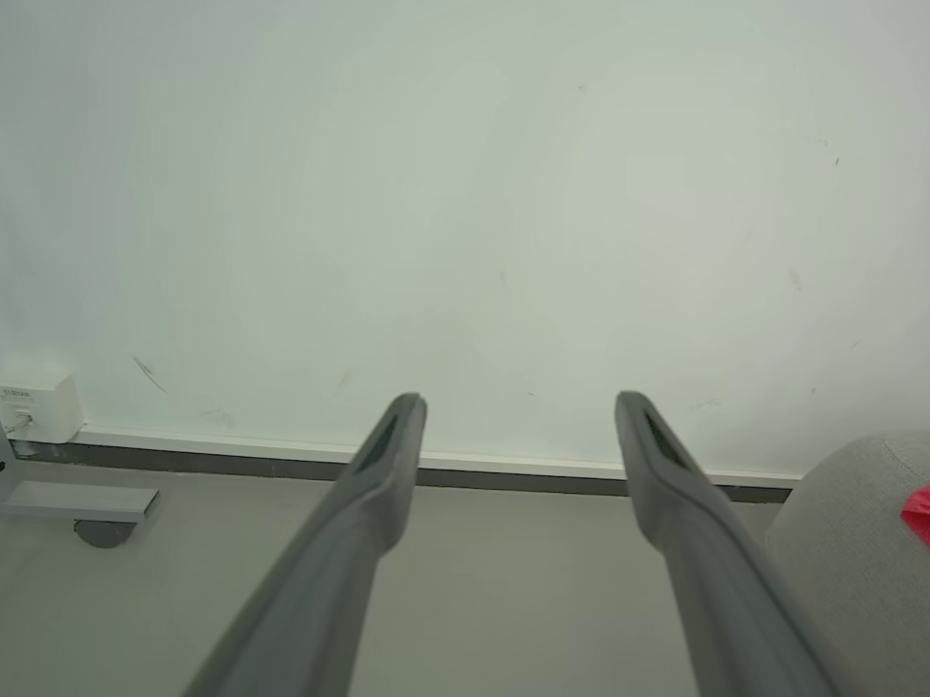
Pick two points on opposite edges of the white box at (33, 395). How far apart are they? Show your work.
Physical size ≈ 10.0 cm
Edge pixels: (26, 370), (48, 442)
Apparent size = √((48 - 26)² + (442 - 370)²) = 75 px
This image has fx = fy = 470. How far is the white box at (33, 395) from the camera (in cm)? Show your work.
Depth = focal length × physical size / apparent size = 470 × 10.0 / 75 = 62.7 cm
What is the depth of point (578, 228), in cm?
60.9
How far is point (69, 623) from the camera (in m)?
0.501
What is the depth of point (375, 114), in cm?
52.1
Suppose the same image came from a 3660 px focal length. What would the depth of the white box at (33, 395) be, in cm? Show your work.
Depth = focal length × physical size / apparent size = 3660 × 10.0 / 75 = 488.0 cm
